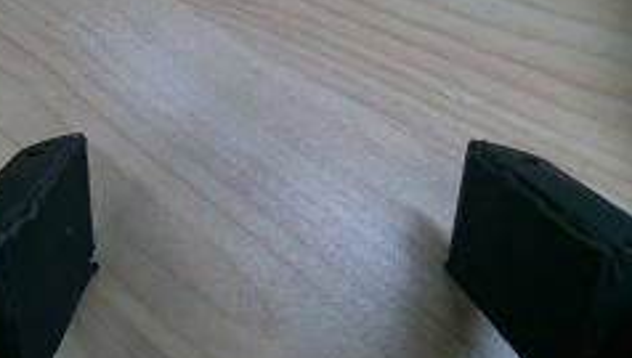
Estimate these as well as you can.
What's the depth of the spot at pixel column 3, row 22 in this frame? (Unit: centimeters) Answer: about 12.0 cm
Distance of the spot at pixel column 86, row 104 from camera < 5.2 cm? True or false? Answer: false
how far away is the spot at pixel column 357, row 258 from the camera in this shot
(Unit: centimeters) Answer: about 10.7 cm
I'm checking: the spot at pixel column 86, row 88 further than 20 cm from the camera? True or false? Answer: false
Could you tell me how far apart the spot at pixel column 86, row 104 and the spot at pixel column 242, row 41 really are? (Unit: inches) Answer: about 1.5 in
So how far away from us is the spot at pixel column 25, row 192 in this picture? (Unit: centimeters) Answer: about 6.8 cm
